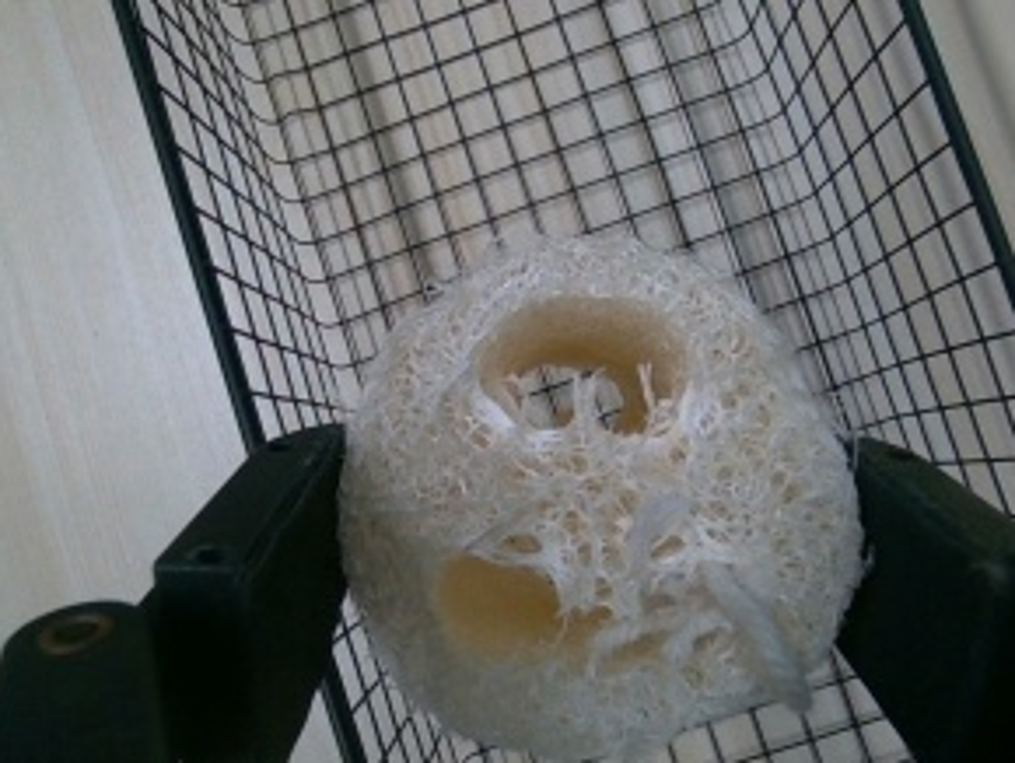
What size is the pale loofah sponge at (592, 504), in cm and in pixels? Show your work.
Actual span ≈ 5.6 cm
Opposite edges: (519, 246), (660, 741)
Span in pixels = √((660 - 519)² + (741 - 246)²) = 515 px
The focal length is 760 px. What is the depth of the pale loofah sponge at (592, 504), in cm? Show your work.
Distance from the camera = focal length × actual span / span in pixels = 760 × 5.6 / 515 = 8.3 cm
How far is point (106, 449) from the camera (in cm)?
23.2
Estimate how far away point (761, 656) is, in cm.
7.8
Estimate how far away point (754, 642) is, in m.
0.08
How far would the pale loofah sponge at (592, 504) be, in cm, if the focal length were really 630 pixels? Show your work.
Distance from the camera = focal length × actual span / span in pixels = 630 × 5.6 / 515 = 6.9 cm
